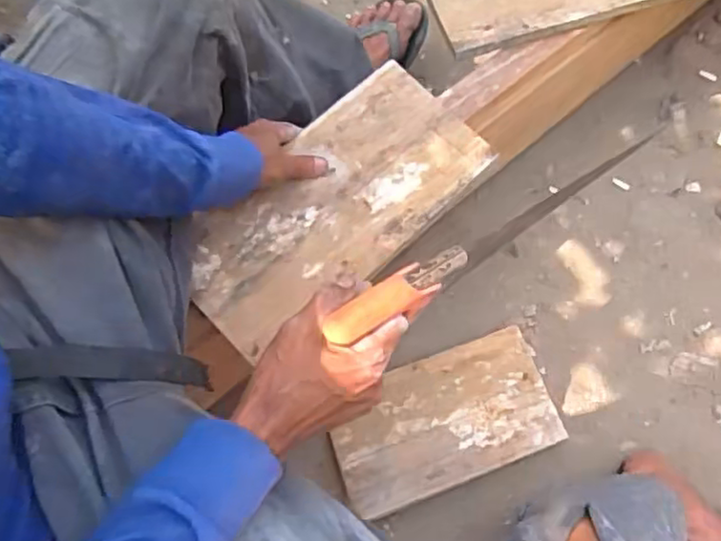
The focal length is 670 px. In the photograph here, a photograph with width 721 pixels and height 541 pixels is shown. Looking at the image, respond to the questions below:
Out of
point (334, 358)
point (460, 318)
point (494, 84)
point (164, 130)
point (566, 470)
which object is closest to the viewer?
point (334, 358)

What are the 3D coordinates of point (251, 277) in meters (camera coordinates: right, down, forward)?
(-0.109, 0.007, 0.686)

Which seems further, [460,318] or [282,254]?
[460,318]

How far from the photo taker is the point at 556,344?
0.947m

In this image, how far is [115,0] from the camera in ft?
1.795

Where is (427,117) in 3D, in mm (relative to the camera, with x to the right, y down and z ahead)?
(76, -172, 743)

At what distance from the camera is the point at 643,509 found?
2.363 feet

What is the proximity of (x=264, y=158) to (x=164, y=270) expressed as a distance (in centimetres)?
14.2

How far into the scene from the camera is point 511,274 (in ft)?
3.215

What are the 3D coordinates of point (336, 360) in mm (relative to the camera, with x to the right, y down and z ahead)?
(-16, 64, 477)

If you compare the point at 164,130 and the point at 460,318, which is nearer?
the point at 164,130

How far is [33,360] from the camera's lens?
467mm

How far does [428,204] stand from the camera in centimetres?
70.6

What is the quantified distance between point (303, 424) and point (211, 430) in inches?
2.48

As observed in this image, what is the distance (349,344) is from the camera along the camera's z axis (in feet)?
1.582

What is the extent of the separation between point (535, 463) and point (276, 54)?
0.617 m

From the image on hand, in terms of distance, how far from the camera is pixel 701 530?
757 millimetres

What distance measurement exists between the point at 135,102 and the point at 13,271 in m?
0.160

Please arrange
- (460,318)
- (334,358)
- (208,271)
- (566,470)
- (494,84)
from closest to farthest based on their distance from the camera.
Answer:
1. (334,358)
2. (208,271)
3. (494,84)
4. (566,470)
5. (460,318)

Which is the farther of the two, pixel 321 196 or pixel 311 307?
pixel 321 196

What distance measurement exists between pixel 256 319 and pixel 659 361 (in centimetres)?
59.8

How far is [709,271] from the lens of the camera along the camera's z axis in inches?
38.20

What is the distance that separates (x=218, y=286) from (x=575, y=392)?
52.7cm
